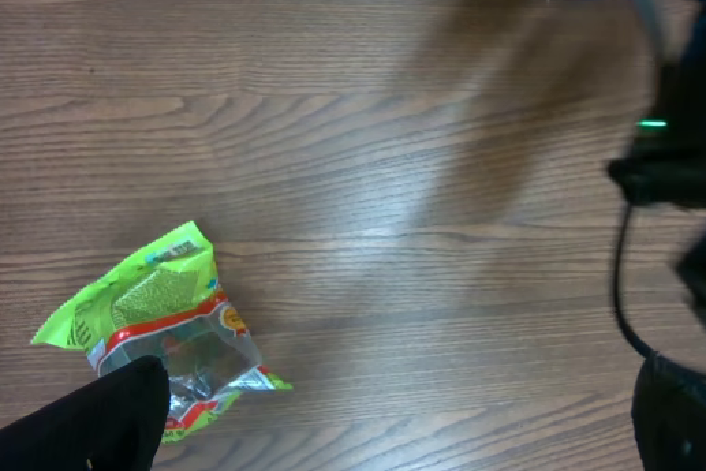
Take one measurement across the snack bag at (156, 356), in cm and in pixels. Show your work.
Real size ≈ 12.7 cm
Edges: (109, 270), (197, 429)
Size in pixels = √((197 - 109)² + (429 - 270)²) = 182 px
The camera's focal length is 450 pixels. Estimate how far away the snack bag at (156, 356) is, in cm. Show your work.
Distance = focal length · real size / size in pixels = 450 · 12.7 / 182 = 31.4 cm
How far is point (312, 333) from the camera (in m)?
0.374
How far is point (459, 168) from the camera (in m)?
0.400
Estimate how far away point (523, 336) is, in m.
0.402
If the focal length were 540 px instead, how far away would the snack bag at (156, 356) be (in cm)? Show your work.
Distance = focal length · real size / size in pixels = 540 · 12.7 / 182 = 37.7 cm
